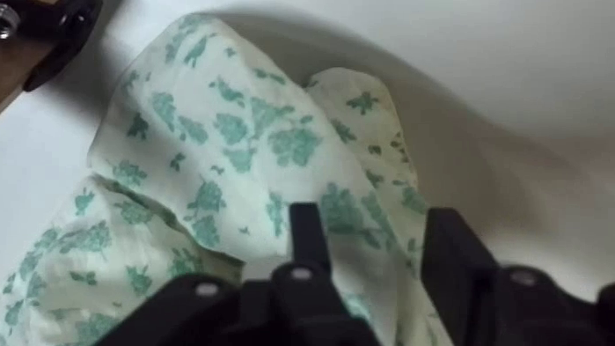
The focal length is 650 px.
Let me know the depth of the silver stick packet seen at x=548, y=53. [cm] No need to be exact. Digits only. Silver stick packet not visible
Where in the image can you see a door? No door in this image
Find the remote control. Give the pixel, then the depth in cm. No remote control visible
